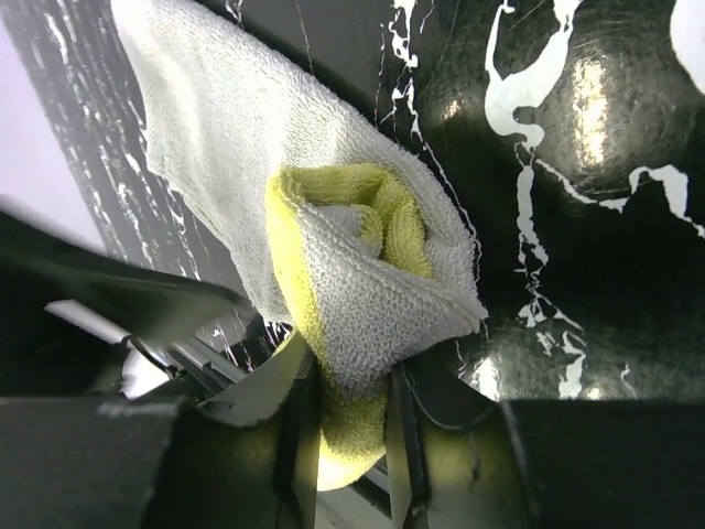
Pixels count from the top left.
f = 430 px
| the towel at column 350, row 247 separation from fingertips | 53 millimetres |
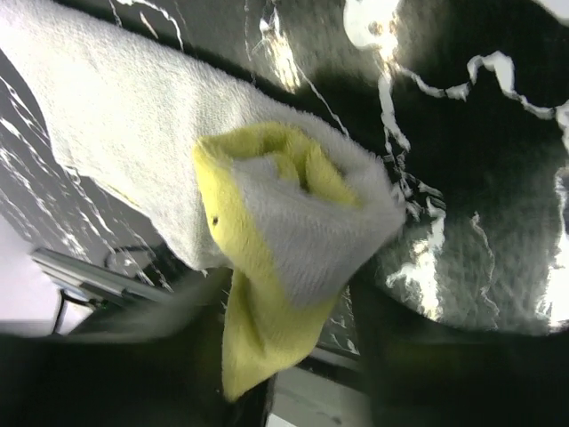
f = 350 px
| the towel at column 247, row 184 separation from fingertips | 57 millimetres |
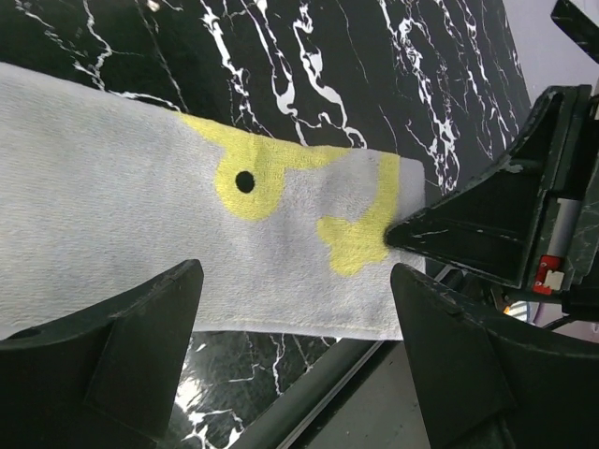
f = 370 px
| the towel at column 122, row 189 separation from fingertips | 113 millimetres |
